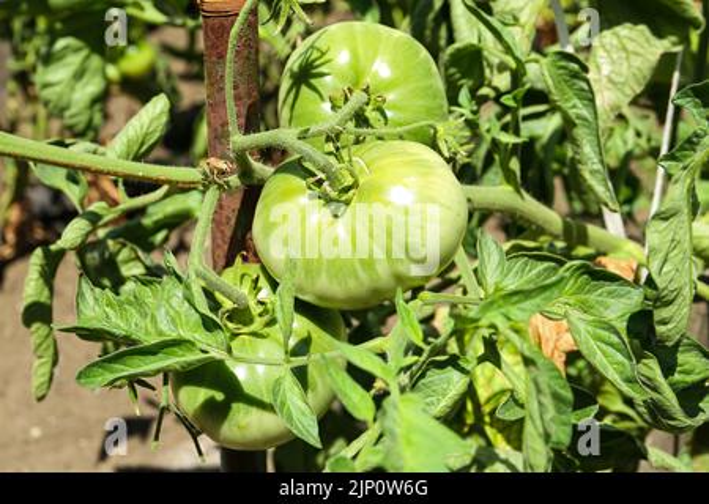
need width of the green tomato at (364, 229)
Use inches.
3.3 in
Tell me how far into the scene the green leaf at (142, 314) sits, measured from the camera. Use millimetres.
667 mm
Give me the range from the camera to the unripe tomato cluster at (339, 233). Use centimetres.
64.0 cm
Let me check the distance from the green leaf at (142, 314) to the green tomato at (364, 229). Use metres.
0.101 m
